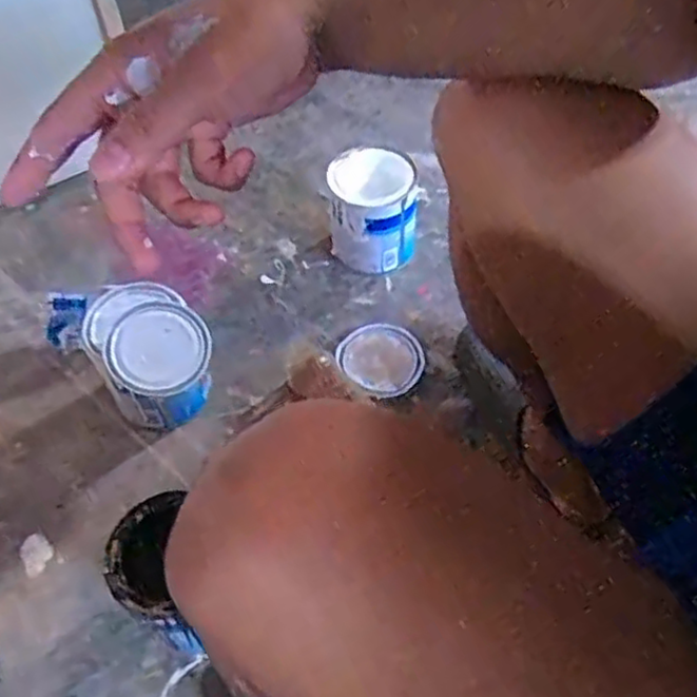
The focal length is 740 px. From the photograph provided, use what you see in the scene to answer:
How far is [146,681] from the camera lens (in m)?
0.695

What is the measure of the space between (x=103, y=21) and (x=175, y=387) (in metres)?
0.592

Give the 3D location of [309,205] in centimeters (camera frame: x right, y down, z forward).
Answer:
(-5.4, -19.9, 103.4)

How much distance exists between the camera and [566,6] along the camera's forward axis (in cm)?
41.0

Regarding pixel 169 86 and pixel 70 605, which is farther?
pixel 70 605

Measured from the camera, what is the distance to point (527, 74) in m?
0.426

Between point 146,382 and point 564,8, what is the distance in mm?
501

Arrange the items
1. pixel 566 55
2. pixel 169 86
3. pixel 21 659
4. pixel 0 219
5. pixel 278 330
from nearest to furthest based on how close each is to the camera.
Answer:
1. pixel 169 86
2. pixel 566 55
3. pixel 21 659
4. pixel 278 330
5. pixel 0 219

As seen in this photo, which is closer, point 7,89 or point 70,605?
point 70,605

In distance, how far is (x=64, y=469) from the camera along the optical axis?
0.831 m

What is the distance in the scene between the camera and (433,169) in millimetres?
1065

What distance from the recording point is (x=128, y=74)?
0.331 metres

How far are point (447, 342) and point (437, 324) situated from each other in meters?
0.028

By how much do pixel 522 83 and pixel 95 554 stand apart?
626 mm

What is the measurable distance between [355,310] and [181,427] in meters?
0.257

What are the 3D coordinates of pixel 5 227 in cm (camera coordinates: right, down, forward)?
(-46.4, -16.4, 103.0)

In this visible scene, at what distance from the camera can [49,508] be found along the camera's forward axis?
807 mm

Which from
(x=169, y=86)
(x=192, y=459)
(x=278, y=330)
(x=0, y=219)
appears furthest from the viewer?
(x=0, y=219)

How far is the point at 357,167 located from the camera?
917mm

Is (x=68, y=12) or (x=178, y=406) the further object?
(x=68, y=12)

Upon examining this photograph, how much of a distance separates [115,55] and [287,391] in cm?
57.3

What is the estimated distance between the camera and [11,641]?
2.421 feet

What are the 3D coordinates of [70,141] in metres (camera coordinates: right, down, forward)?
(-0.128, -0.095, 0.350)
